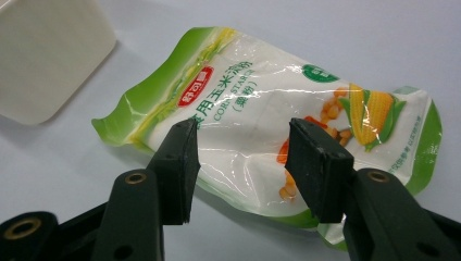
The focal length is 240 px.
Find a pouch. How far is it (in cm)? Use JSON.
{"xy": [260, 114], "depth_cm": 14.8}
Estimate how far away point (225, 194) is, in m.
0.144
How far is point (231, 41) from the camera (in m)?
0.189
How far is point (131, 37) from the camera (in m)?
0.272
